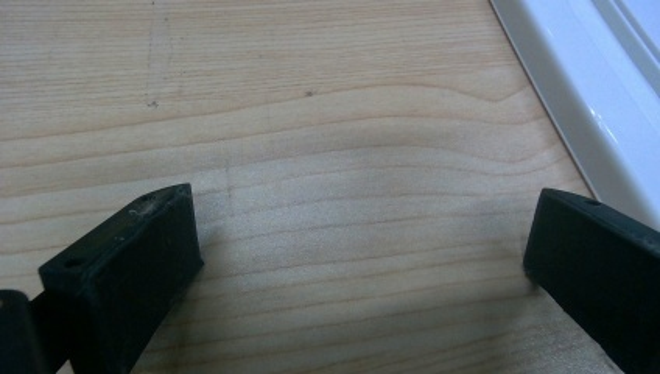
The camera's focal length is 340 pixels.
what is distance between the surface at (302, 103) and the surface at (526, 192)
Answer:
A string stretched from the surface at (302, 103) to the surface at (526, 192) would measure 7.9 centimetres.
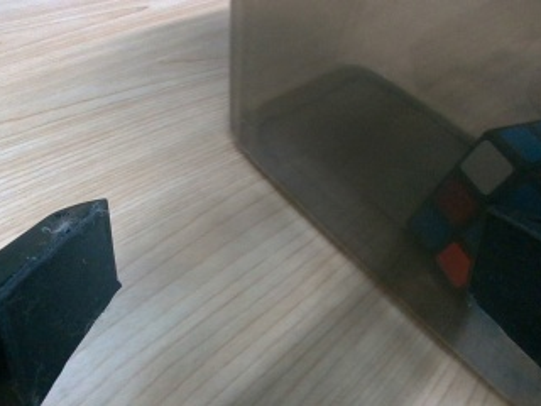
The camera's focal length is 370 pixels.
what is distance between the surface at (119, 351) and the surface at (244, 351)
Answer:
A string stretched from the surface at (119, 351) to the surface at (244, 351) would measure 4.2 centimetres.
